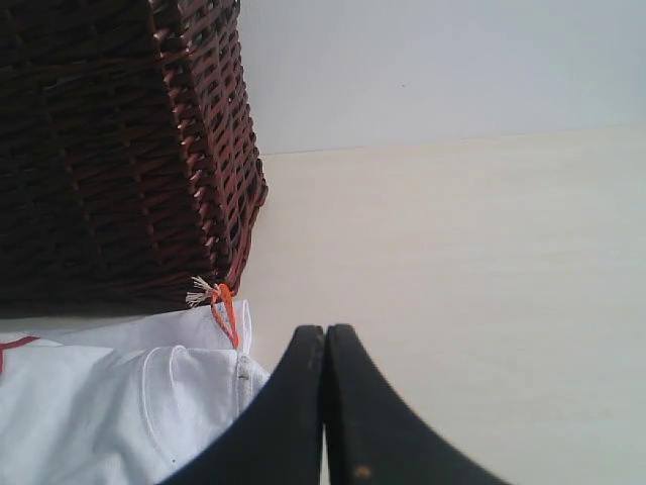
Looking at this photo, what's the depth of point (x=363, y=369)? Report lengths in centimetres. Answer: Close to 9.4 cm.
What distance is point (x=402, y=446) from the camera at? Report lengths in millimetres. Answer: Roughly 70 mm.
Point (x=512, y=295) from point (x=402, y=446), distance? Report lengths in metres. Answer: Roughly 0.368 m.
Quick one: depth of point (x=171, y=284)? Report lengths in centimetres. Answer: Around 40.3 cm.
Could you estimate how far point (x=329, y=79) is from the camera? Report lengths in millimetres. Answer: Its depth is about 648 mm.
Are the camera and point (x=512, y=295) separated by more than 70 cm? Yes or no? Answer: No
